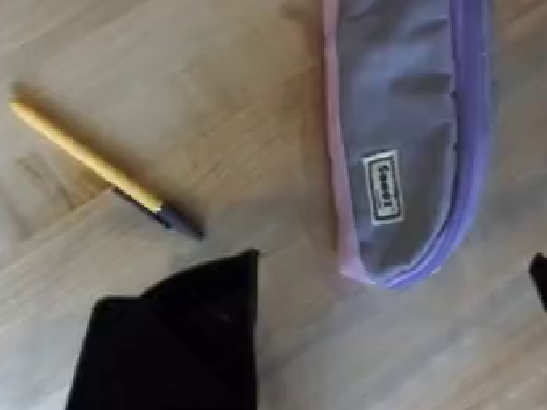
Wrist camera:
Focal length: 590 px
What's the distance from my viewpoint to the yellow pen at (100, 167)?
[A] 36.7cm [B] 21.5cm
[A]
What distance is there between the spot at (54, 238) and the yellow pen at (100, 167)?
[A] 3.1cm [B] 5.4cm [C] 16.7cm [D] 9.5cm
[B]
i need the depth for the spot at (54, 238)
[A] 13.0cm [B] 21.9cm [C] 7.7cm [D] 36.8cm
[D]
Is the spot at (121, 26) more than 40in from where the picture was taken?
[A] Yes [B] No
[B]
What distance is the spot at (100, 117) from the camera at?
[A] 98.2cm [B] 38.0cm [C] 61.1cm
[B]
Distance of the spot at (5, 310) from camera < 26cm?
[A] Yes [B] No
[B]
